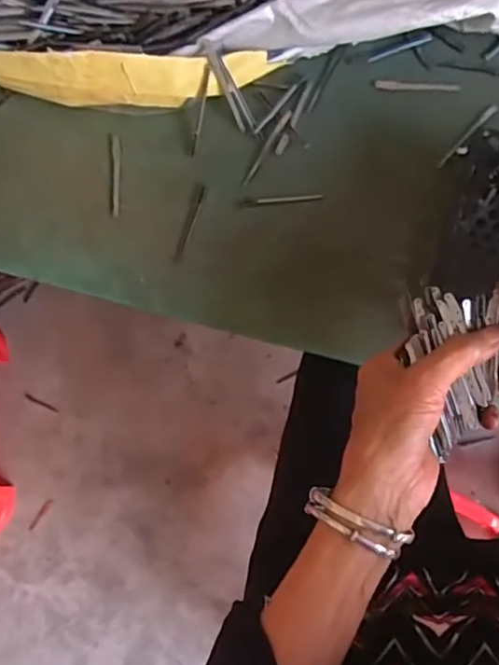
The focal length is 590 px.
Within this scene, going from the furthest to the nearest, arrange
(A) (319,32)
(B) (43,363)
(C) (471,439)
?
(B) (43,363)
(C) (471,439)
(A) (319,32)

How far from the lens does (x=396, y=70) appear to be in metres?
0.493

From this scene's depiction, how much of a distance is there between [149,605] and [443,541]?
0.708 meters

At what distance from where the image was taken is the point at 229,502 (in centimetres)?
107.1

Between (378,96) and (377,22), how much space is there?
0.173ft

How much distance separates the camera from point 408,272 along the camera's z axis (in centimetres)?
46.2

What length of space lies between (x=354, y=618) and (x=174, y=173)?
0.365 metres

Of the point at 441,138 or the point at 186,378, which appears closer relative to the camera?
the point at 441,138

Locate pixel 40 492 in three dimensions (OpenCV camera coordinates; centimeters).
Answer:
(-37.8, 29.8, 109.0)

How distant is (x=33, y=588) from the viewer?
1.063 meters

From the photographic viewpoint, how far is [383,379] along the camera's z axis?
33.1 centimetres

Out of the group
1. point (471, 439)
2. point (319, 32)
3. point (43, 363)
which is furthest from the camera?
point (43, 363)

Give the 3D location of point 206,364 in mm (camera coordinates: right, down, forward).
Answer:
(-76, 63, 1095)

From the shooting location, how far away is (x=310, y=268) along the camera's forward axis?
1.568 ft

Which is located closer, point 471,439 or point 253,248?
point 253,248

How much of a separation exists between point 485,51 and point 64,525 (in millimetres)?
981

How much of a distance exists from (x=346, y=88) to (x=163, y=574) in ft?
2.841

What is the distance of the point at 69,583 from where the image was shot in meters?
1.053

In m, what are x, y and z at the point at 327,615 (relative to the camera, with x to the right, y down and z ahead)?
(0.043, 0.156, 0.304)

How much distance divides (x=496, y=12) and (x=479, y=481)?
78.7 centimetres

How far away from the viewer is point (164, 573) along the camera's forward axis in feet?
3.401

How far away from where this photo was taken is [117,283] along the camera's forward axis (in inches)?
19.24

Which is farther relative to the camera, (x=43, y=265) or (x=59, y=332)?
(x=59, y=332)
